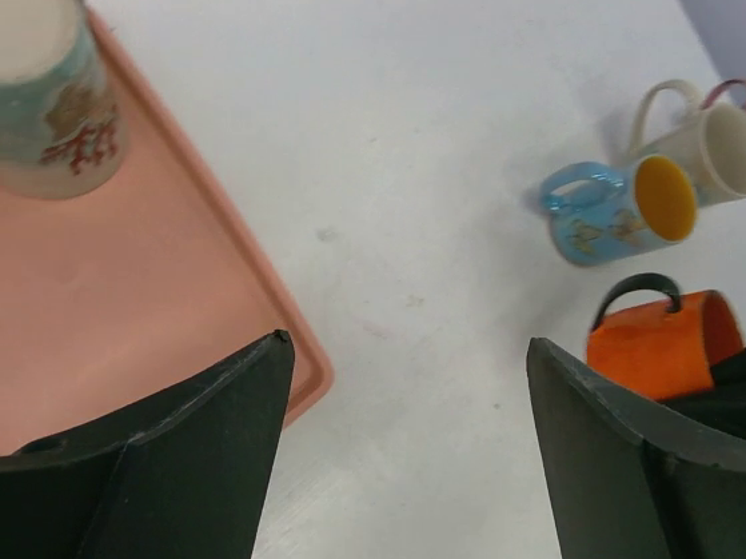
**Taking leftward in the camera view as positive, is the sideways position of the blue handle located at (609, 180) minus that of the gripper negative or positive?**
negative

**If the wrist turned the camera away from the blue handle located at (609, 180), would it be turning left or right?**
left

**To bring the pink tray located at (138, 280) to the middle of the view, should the viewport pan right or left?**
left

